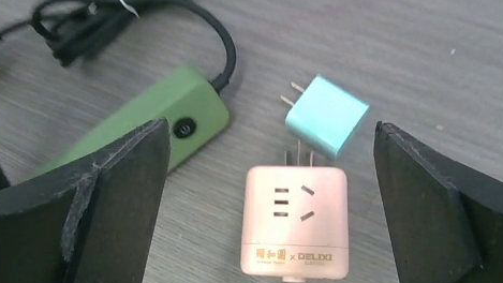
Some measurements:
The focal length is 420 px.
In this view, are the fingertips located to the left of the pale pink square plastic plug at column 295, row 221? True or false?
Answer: True
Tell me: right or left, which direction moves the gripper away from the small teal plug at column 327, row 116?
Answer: left
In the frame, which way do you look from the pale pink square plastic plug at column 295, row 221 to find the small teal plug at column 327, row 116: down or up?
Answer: up
